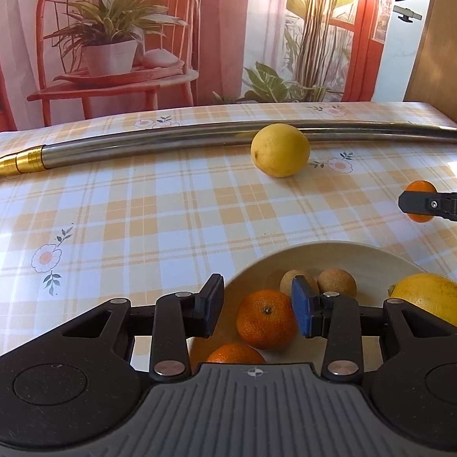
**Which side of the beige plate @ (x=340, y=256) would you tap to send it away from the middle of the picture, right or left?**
left

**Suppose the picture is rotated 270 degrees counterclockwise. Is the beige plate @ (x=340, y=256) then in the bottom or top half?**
bottom

